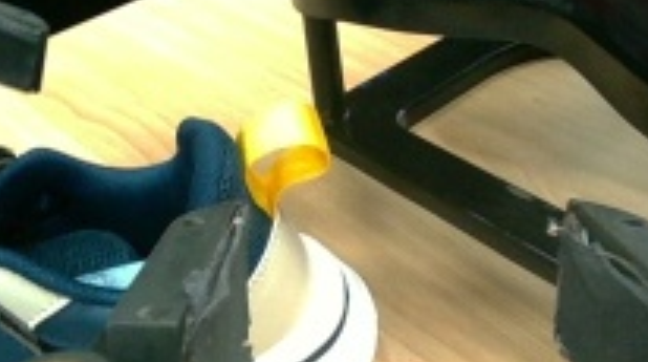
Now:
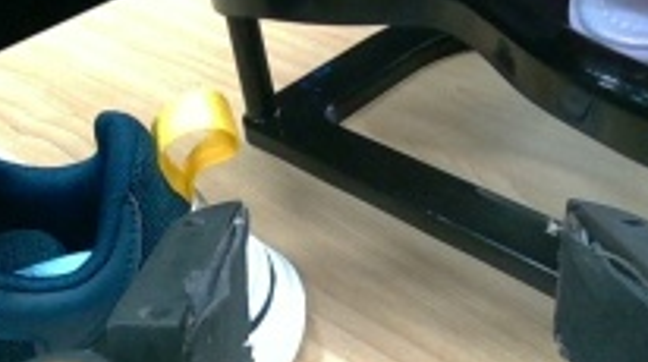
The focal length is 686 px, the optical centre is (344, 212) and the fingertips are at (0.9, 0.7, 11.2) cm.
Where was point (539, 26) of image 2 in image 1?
out of view
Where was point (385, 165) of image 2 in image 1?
[457, 177]
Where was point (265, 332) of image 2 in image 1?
[337, 352]
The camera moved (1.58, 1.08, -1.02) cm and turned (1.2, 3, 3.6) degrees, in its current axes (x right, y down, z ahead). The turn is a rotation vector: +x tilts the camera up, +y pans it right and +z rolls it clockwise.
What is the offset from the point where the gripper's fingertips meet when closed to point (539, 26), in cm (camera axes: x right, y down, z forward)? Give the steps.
In image 1: out of view, so can't triangulate
Depth by eye: about 20.8 cm
Right of the camera = (x - centre x) * depth / focal length = (539 - 344) * 20.8 / 686 = 5.9 cm
Down from the camera = (y - centre y) * depth / focal length = (26 - 212) * 20.8 / 686 = -5.6 cm
Offset = (right, down, depth) - fingertips = (5.9, -5.6, 20.8) - (0.9, 0.7, 11.2) = (5.0, -6.3, 9.6) cm
Would the fingertips close on that exact spot? no
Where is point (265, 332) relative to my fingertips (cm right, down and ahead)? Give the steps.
In image 1: (337, 352)
Lens distortion: small
With the camera's turn undone = (337, 352) rotated by (-1.2, -3, -3.6) degrees = (310, 369)
Shift in x = 310 - 265 = 45 px
Pixels from centre = 310 - 344 = -34 px
Depth = (focal length * move right - pixels from centre * move ahead) / shift = (686 * 1.58 - (-34) * (-1.02)) / 45 = (1083.88 - 34.68) / 45 = 1049.2 / 45 = 23.3 cm
Right of the camera = (x - centre x) * depth / focal length = (265 - 344) * 23.3 / 686 = -2.7 cm
Down from the camera = (y - centre y) * depth / focal length = (332 - 212) * 23.3 / 686 = 4.1 cm
Offset = (right, down, depth) - fingertips = (-2.7, 4.1, 23.3) - (0.9, 0.7, 11.2) = (-3.6, 3.4, 12.1) cm
Would the fingertips close on that exact spot? no
